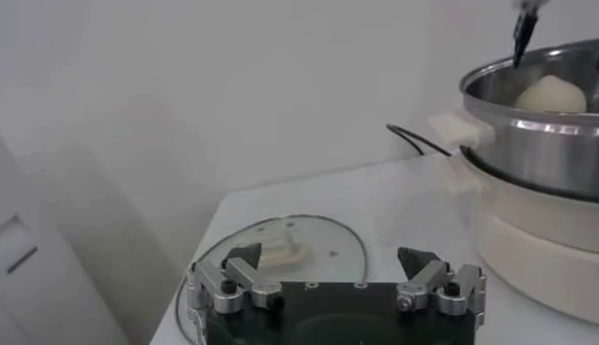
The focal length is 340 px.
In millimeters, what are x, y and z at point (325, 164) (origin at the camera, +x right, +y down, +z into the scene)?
(60, -18, 756)

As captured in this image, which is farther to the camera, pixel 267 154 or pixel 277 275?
pixel 267 154

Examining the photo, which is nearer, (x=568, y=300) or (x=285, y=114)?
(x=568, y=300)

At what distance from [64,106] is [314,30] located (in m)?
0.548

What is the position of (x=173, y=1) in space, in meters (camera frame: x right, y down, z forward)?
(-0.234, -0.317, 0.633)

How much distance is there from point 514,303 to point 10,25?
3.110 ft

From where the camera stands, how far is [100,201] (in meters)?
0.824

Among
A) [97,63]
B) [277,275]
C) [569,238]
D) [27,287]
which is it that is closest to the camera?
[569,238]

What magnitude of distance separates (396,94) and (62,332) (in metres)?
0.813

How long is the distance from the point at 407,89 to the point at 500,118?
0.394 metres

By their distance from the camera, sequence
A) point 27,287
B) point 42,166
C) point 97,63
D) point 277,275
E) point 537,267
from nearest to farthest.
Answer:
point 537,267
point 277,275
point 27,287
point 97,63
point 42,166

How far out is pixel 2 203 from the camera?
24.00 inches

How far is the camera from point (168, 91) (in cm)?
70.5

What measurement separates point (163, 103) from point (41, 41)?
0.249 meters

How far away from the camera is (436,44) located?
0.637 metres

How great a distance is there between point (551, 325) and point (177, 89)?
0.707 metres

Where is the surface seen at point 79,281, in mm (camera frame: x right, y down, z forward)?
(-471, 234, 742)

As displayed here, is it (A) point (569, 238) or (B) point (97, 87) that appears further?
(B) point (97, 87)

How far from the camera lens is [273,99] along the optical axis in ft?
2.299

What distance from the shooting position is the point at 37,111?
73.7 centimetres

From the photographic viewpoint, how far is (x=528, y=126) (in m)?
0.280

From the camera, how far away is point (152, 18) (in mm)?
647

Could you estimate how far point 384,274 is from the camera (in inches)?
17.88
